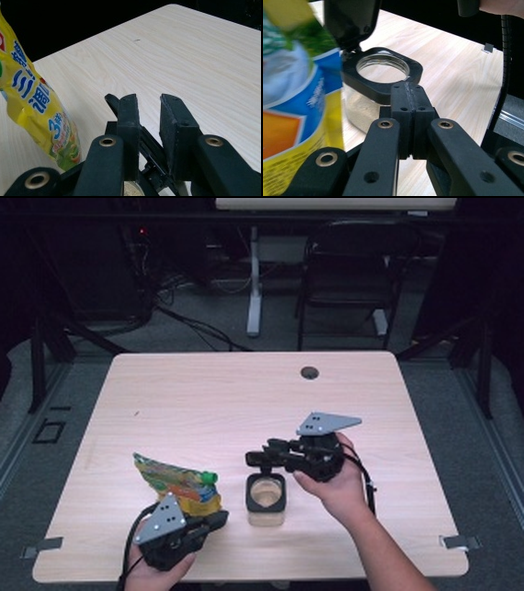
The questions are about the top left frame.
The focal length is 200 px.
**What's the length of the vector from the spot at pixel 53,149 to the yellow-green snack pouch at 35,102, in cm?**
5.4

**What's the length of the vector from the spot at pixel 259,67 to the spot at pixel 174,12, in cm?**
30.5

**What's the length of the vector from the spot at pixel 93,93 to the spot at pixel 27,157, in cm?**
14.9

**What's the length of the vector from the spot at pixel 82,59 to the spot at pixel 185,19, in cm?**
29.0

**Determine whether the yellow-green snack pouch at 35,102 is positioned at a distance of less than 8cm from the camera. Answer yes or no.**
No.

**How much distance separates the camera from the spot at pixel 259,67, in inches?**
14.3

